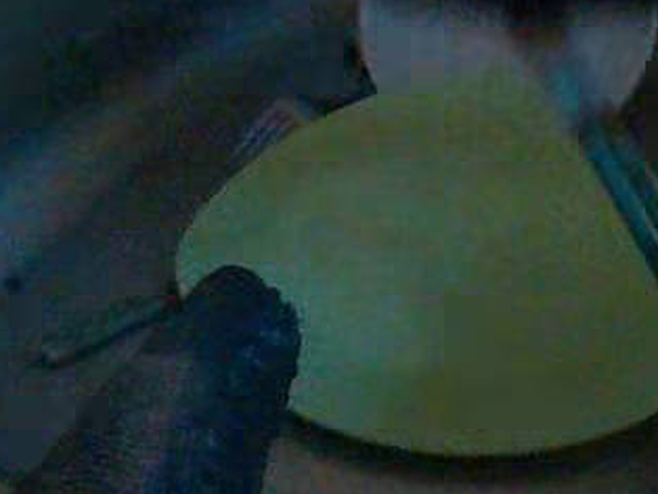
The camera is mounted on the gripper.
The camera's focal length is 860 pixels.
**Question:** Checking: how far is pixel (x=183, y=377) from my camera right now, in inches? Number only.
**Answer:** 3.1

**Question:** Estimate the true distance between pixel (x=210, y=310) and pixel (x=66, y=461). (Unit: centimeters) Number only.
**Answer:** 2.7

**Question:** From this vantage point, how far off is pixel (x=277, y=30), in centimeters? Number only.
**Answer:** 48.9

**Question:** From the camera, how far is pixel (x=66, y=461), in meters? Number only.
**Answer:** 0.070

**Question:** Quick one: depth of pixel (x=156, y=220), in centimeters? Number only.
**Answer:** 41.4

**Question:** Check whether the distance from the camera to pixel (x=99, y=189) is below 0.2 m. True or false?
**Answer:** false

